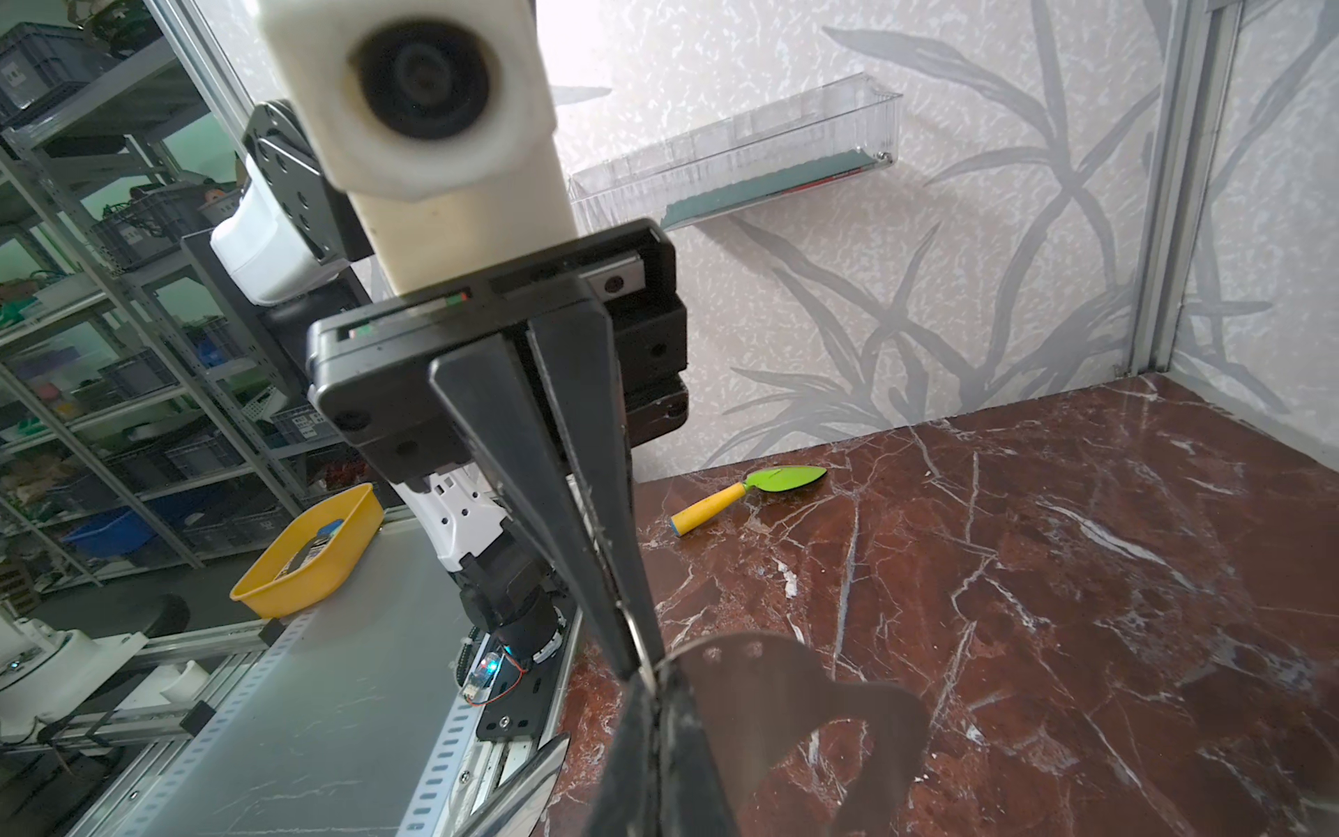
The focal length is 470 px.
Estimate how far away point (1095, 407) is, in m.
0.56
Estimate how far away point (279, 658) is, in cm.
66.6
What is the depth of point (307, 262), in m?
0.26
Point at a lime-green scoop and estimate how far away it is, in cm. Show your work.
Position in the image: (788, 478)
Opposite edges: (671, 522), (810, 466)
Span in pixels = √((810 − 671)² + (522 − 466)²) = 150 px
Real span ≈ 19.4 cm
Distance from the camera = focal length × real span ÷ span in pixels = 470 × 19.4 ÷ 150 = 60.8 cm
